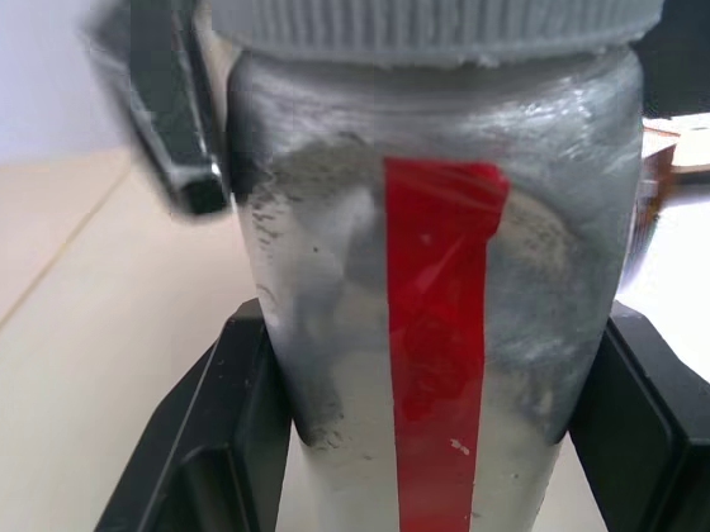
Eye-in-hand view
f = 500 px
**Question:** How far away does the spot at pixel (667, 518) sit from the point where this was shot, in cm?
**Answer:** Roughly 6.0 centimeters.

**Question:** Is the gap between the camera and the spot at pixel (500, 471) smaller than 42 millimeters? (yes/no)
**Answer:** No.

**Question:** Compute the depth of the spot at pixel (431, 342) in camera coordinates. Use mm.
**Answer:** About 60 millimeters from the camera.

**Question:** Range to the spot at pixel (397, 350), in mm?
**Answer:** 61 millimeters or so.

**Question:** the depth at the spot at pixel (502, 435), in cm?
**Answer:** 7.0 centimeters, roughly.

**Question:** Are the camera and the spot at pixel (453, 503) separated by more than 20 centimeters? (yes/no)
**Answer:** No.

